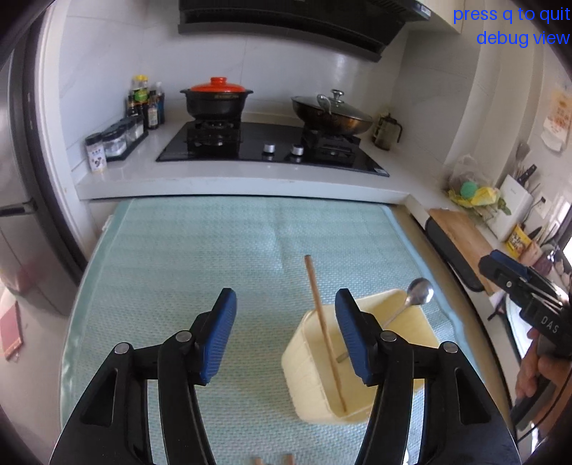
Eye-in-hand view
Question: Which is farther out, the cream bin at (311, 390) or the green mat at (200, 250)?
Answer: green mat

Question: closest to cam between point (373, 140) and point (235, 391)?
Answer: point (235, 391)

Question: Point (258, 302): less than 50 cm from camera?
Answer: Yes.

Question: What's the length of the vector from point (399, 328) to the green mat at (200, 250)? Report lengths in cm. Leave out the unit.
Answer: 36.3

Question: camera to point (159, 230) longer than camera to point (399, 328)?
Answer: Yes.

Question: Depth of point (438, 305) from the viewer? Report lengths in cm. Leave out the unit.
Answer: 39.1

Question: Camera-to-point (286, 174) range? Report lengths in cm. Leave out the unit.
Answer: 56.1

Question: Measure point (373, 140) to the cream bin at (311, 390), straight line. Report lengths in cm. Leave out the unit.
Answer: 115.9

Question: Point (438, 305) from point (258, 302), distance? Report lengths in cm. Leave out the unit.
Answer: 39.5

